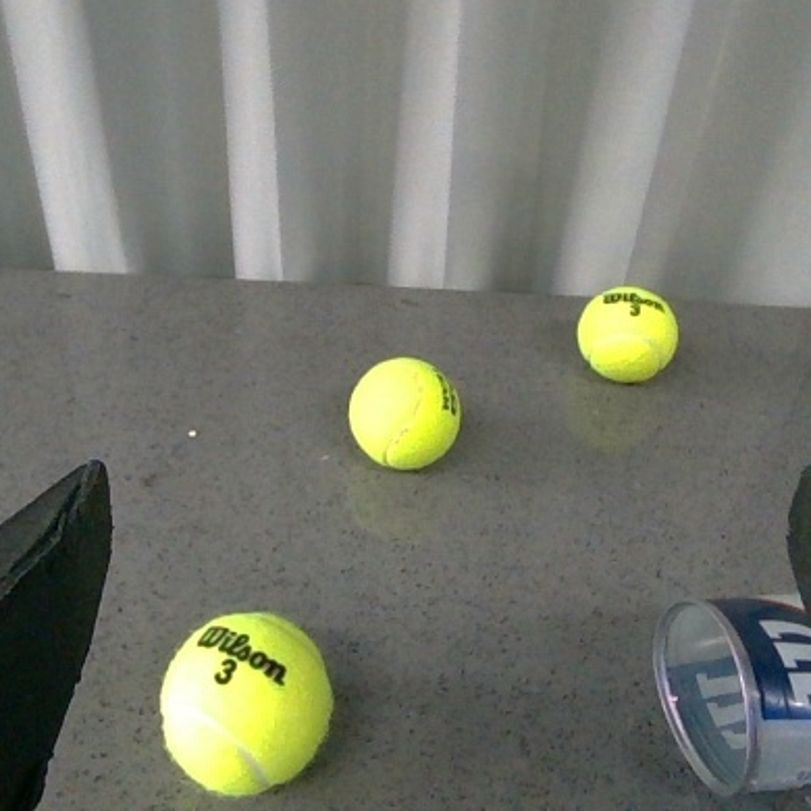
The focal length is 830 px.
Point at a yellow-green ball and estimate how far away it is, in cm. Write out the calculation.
Position in the image: (246, 695)
Endpoints: (161, 704), (331, 704)
Size in pixels = 331 − 161 = 170 px
True size ≈ 6.7 cm
Distance = focal length × true size ÷ size in pixels = 830 × 6.7 ÷ 170 = 32.7 cm
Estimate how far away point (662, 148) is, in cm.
63.9
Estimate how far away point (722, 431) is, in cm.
56.6
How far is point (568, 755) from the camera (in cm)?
35.9
